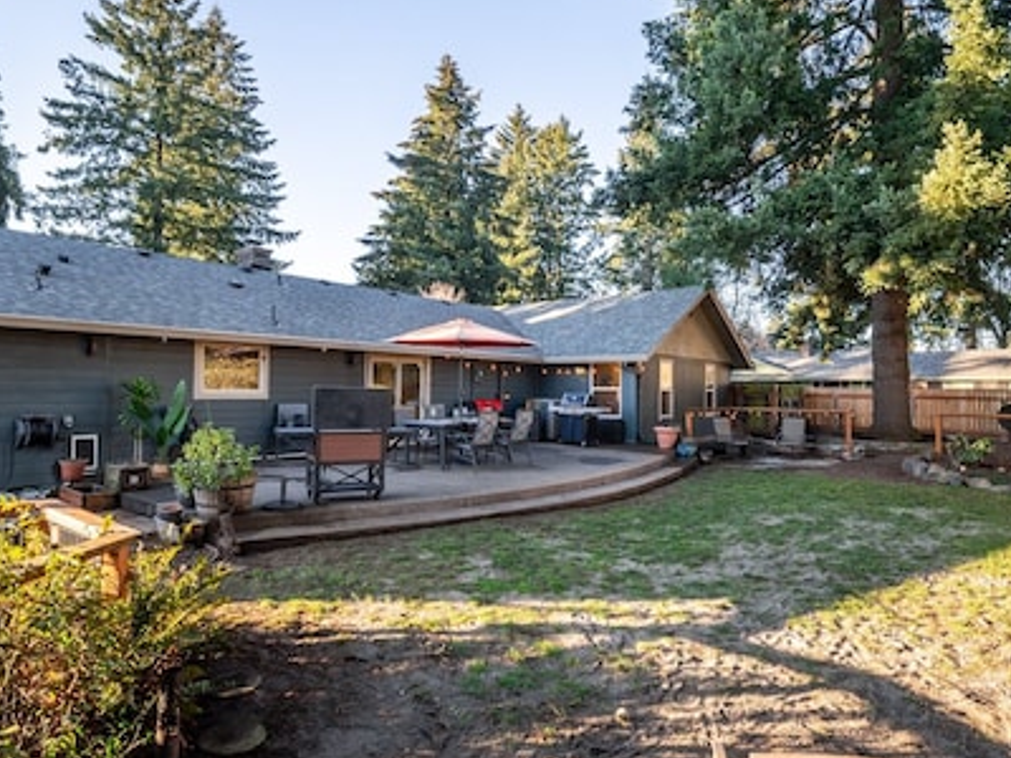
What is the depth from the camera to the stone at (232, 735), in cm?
322.3
